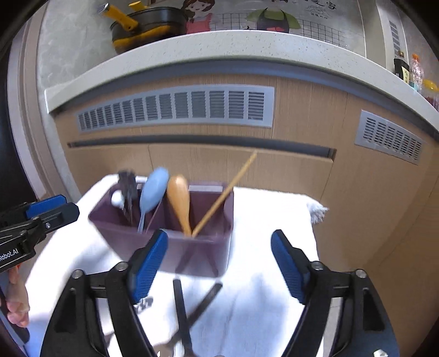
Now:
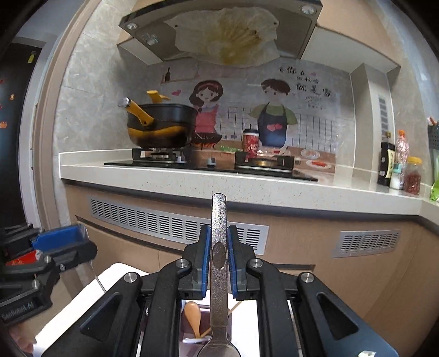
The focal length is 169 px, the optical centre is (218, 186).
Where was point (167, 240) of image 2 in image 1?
[156, 126]
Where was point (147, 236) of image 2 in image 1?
[135, 128]
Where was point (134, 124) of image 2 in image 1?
[119, 36]
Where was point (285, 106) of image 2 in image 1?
[286, 12]
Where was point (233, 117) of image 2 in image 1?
[229, 22]
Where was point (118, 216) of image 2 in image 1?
[105, 119]
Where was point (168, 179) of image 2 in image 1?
[151, 51]
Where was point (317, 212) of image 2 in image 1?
[330, 78]
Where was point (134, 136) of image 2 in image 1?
[120, 47]
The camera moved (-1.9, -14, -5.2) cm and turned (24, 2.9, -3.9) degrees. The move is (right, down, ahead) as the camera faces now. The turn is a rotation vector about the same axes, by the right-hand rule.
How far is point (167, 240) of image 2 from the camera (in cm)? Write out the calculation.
Match in image 1: (156, 126)
Lens distortion: too large to triangulate
Estimated depth ~ 42.8 cm
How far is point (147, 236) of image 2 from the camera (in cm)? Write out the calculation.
Match in image 1: (135, 128)
Lens distortion: too large to triangulate
Estimated depth ~ 43.9 cm
